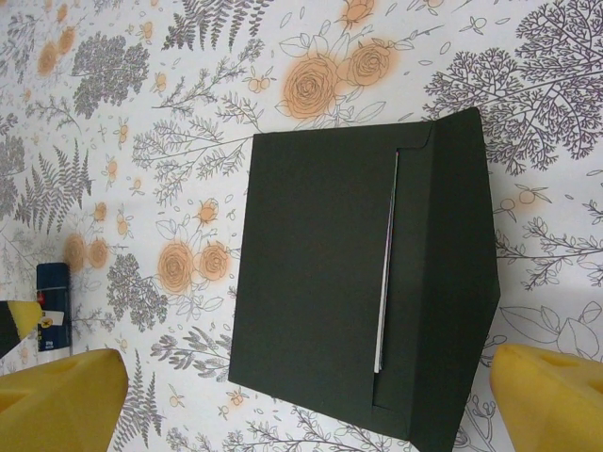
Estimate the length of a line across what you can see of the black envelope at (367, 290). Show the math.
Real size ≈ 17.4 cm
Opposite edges: (354, 424), (385, 125)
Size in pixels = √((385 − 354)² + (424 − 125)²) = 301 px
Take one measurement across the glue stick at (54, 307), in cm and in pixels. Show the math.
Real size ≈ 8.2 cm
Opposite edges: (54, 263), (54, 349)
Size in pixels = 349 − 263 = 86 px
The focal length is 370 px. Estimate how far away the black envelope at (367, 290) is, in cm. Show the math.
Distance from the camera = focal length × real size / size in pixels = 370 × 17.4 / 301 = 21.4 cm
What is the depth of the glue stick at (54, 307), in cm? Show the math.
Distance from the camera = focal length × real size / size in pixels = 370 × 8.2 / 86 = 35.3 cm
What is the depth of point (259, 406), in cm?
24.6
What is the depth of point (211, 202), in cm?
28.1
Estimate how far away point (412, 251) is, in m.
0.202
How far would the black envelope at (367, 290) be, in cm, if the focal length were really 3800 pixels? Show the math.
Distance from the camera = focal length × real size / size in pixels = 3800 × 17.4 / 301 = 219.7 cm
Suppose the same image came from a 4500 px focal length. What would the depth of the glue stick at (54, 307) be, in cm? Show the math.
Distance from the camera = focal length × real size / size in pixels = 4500 × 8.2 / 86 = 429.1 cm
